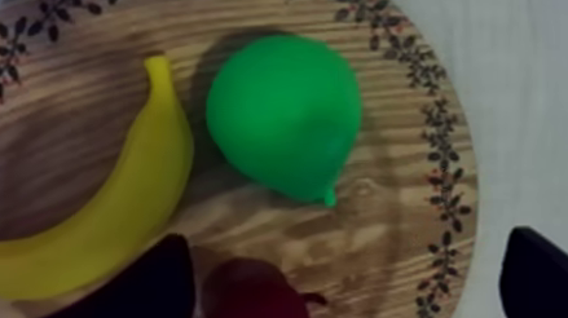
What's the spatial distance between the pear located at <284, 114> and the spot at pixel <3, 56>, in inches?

About 5.9 in, straight-line.

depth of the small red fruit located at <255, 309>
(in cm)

Roughly 24.7 cm.

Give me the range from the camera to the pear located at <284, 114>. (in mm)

Looks like 214 mm.

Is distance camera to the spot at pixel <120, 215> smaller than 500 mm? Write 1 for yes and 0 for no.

1

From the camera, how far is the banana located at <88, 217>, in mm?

It's 229 mm away.

